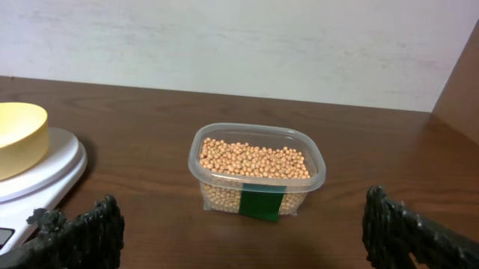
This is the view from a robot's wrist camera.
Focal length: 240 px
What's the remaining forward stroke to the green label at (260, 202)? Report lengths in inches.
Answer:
Estimated 5.8 inches.
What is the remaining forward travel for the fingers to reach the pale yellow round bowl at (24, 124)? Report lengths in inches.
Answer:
Still 8.5 inches.
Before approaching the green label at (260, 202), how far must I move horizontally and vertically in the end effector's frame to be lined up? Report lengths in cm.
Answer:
It's 2.5 centimeters right and 11.6 centimeters down.
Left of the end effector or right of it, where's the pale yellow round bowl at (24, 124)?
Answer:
Left.
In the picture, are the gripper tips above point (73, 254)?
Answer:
Yes.
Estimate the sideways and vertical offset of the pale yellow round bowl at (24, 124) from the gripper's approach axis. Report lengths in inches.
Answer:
It's 11.0 inches left and 1.9 inches down.
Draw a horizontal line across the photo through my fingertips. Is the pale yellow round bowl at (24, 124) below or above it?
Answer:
The pale yellow round bowl at (24, 124) appears above the fingertips in the photo.
